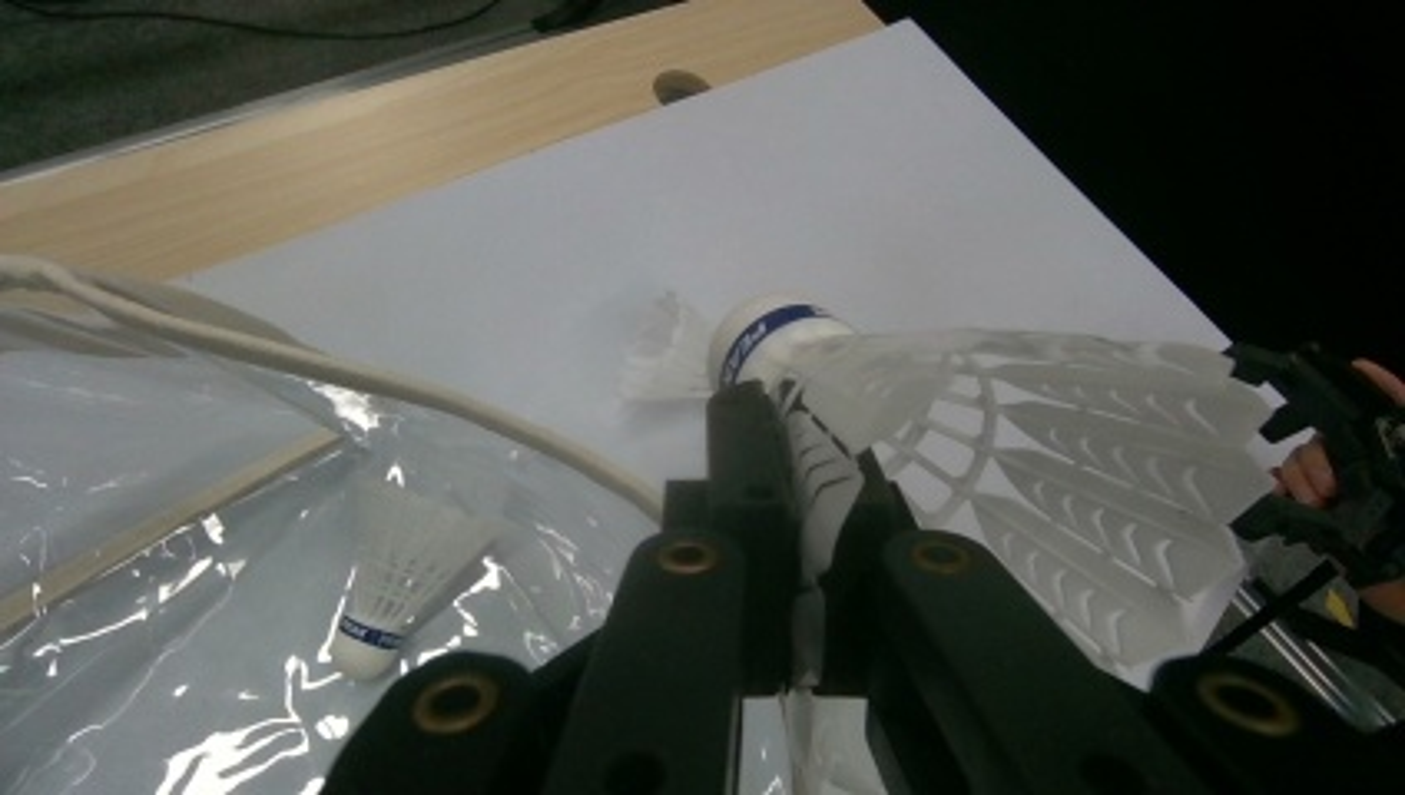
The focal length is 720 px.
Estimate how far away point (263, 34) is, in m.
1.202
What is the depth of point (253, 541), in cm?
31.4
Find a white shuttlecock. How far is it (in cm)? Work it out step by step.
Location: (422, 541)
Endpoints: (369, 676), (429, 496)
Size in the image = √((429 − 369)² + (676 − 496)²) = 190 px
Real size ≈ 8.0 cm
Depth = focal length × real size / size in the image = 720 × 8.0 / 190 = 30.3 cm
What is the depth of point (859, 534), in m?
0.079
